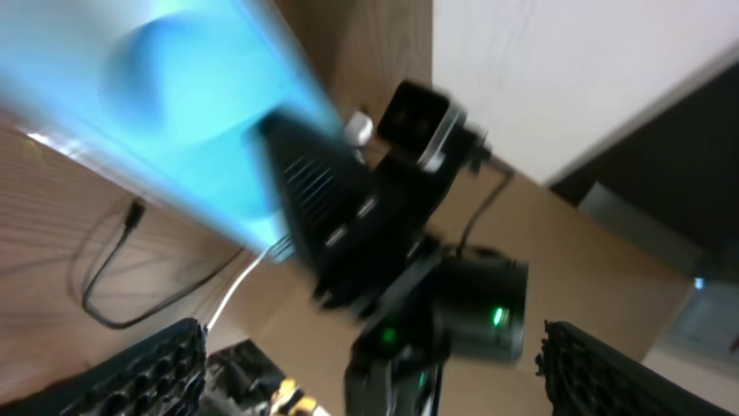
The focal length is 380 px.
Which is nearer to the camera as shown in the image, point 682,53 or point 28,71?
point 28,71

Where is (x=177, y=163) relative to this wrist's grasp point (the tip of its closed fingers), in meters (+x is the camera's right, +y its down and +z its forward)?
(-0.069, -0.050, 0.038)

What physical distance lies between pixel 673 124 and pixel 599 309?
1.658 ft

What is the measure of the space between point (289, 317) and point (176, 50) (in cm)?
101.1

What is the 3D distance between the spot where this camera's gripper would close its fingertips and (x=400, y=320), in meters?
0.184

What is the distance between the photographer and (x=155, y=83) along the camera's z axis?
0.370 feet

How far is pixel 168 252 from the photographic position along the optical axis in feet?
1.486

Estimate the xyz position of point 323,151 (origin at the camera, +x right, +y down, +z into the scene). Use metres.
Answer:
(-0.021, -0.024, 0.159)

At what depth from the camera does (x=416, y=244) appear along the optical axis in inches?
7.83

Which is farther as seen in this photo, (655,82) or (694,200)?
(694,200)

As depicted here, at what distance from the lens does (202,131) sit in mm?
130

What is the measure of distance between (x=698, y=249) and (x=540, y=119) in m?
0.557

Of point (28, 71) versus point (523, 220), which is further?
point (523, 220)

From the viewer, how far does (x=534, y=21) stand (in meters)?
0.512

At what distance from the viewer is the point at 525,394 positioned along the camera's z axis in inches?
35.74

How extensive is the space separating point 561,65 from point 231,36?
0.565 m

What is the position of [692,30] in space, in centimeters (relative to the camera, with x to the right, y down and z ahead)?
(32.9, -18.3, 38.2)

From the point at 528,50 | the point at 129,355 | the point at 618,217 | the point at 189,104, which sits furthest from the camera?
the point at 618,217

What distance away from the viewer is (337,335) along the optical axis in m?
1.009

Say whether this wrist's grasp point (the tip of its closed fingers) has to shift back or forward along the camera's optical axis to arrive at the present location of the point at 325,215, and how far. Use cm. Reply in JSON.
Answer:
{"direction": "forward", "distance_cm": 7.6}

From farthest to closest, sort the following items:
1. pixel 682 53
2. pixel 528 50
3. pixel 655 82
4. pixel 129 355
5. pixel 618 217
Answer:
1. pixel 618 217
2. pixel 528 50
3. pixel 655 82
4. pixel 682 53
5. pixel 129 355

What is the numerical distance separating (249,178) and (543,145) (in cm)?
78.8

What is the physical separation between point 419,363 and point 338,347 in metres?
0.790

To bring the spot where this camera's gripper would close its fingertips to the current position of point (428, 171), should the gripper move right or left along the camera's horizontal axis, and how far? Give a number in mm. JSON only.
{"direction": "right", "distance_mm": 34}

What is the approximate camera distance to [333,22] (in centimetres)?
43.0

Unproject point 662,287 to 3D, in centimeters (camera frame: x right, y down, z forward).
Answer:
(69.0, 18.7, 88.4)

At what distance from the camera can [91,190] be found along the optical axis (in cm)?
30.9
